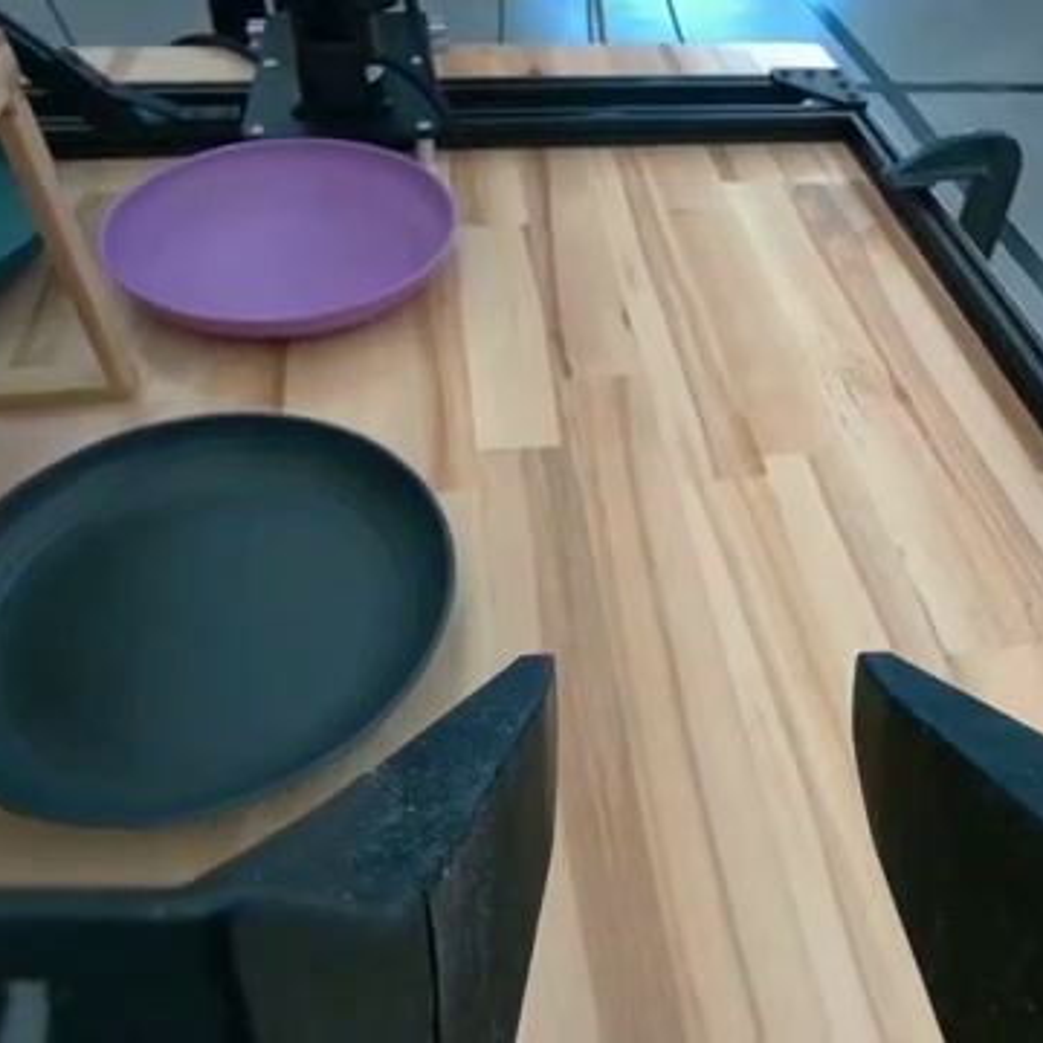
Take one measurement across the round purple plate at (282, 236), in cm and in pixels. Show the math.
Real size ≈ 19.3 cm
Edges: (102, 239), (450, 239)
Size in the image = 450 − 102 = 348 px
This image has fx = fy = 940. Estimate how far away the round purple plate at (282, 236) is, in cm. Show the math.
Distance = focal length × real size ÷ size in the image = 940 × 19.3 ÷ 348 = 52.1 cm
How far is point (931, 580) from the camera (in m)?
0.42
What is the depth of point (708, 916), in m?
0.31
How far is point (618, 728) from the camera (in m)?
0.36
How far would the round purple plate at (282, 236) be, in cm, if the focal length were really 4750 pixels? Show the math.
Distance = focal length × real size ÷ size in the image = 4750 × 19.3 ÷ 348 = 263.4 cm
